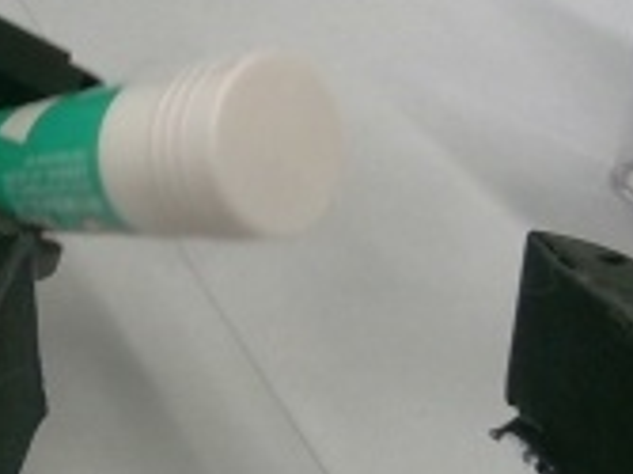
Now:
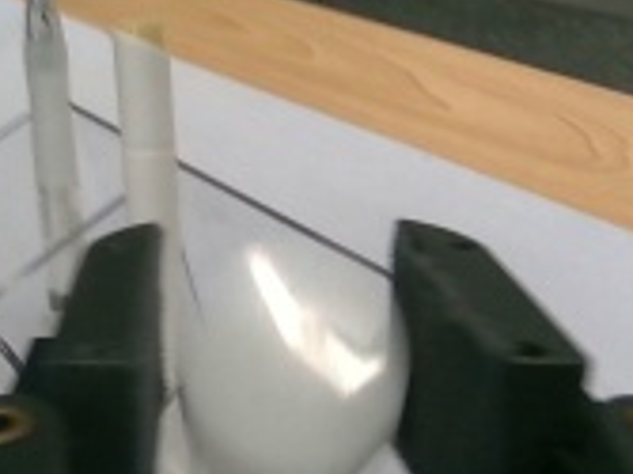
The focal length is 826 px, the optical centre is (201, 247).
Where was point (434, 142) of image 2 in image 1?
out of view
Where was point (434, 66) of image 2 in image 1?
out of view
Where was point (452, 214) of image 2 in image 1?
out of view
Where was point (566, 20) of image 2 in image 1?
out of view
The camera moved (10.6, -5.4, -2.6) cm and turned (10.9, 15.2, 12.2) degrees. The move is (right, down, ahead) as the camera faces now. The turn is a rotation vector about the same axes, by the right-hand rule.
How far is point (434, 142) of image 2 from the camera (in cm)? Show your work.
Same point in image 1: out of view, so can't triangulate
Depth by eye: about 36.3 cm
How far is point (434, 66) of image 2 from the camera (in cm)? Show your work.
Same point in image 1: out of view, so can't triangulate
Depth by eye: about 40.1 cm
